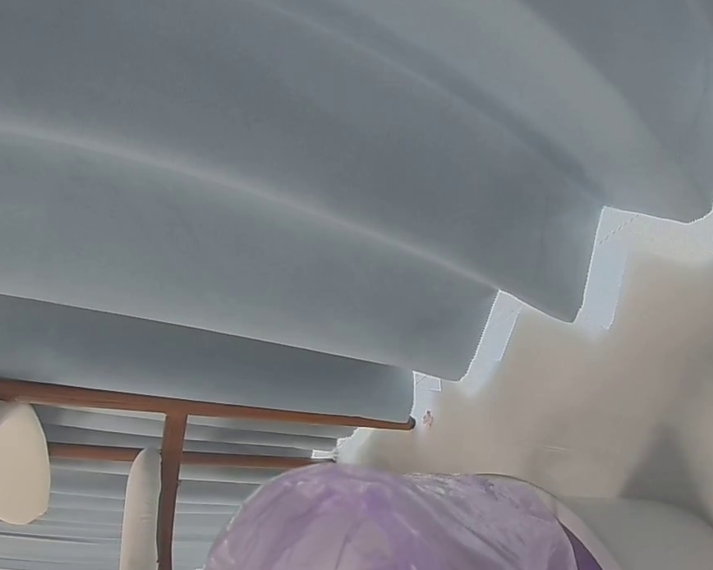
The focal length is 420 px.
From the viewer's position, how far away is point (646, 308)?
387 mm

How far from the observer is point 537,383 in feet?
1.615

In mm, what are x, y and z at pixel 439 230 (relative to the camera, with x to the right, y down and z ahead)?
(67, -47, 362)

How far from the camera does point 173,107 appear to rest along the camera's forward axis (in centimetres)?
28.4

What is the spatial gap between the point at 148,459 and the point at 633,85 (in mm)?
673

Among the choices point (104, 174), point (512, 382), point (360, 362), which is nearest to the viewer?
point (104, 174)

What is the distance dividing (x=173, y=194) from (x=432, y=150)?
24.8 cm

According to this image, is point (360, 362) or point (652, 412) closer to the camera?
point (652, 412)

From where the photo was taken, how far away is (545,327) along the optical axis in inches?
20.05

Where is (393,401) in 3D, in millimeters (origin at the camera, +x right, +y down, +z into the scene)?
(58, 189, 687)

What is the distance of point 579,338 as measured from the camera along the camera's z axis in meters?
0.456

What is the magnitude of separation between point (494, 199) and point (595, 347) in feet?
0.686

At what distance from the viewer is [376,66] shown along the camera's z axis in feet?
1.108

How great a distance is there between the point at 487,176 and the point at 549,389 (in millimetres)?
268

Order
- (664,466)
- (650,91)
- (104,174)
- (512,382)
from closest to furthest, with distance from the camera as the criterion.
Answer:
(650,91)
(664,466)
(104,174)
(512,382)

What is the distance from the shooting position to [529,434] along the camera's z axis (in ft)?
1.568

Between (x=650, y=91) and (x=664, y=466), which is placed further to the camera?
(x=664, y=466)

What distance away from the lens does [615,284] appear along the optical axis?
433mm

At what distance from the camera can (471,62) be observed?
0.290 metres

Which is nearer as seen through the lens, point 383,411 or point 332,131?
point 332,131

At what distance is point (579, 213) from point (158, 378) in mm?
552

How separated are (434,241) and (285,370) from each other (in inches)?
13.70

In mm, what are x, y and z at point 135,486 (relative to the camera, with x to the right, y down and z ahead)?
(-306, 242, 510)
